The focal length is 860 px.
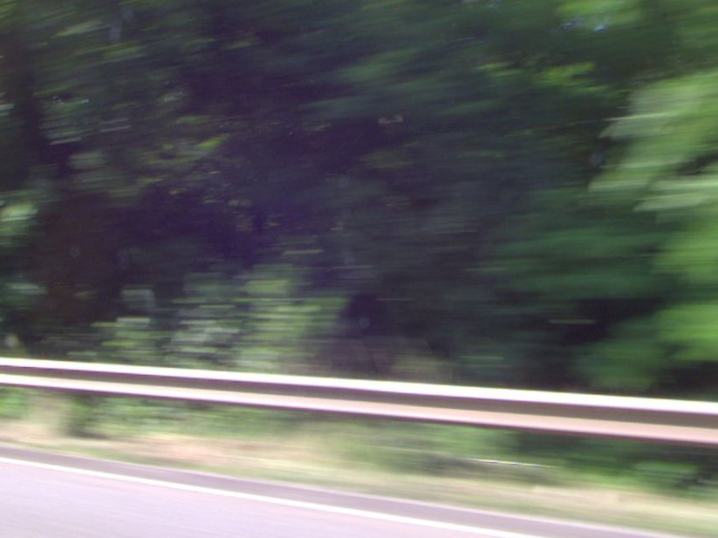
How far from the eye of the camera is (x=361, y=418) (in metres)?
7.35

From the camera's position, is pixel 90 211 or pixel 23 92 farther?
pixel 90 211

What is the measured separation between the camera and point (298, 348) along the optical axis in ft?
35.0

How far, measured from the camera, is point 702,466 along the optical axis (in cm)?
1042

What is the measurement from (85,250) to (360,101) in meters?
6.53

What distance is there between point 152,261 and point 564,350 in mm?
6682

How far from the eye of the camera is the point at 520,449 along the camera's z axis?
11034 mm

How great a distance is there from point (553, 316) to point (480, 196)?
206 cm

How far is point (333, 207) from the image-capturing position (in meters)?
12.8

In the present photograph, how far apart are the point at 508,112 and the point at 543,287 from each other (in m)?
3.00

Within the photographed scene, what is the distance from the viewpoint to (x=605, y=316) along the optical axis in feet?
45.3

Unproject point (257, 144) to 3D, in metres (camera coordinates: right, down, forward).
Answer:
(-1.67, -1.96, 13.99)

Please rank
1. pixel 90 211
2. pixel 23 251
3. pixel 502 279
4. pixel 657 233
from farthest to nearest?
pixel 90 211, pixel 23 251, pixel 502 279, pixel 657 233

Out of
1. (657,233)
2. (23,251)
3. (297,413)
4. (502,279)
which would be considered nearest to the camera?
(297,413)

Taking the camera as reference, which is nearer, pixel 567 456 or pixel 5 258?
pixel 567 456

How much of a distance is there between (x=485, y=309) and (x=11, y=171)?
8193 mm

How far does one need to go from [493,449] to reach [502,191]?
3215 mm

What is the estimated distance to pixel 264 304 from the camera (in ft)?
42.8

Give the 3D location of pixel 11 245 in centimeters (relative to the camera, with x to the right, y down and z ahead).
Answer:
(-577, -37, 1373)

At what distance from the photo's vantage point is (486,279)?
36.0 feet

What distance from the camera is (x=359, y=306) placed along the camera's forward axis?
570 inches

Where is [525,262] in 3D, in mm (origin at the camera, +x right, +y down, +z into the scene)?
(2032, -81, 10863)

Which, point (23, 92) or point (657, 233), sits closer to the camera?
point (657, 233)
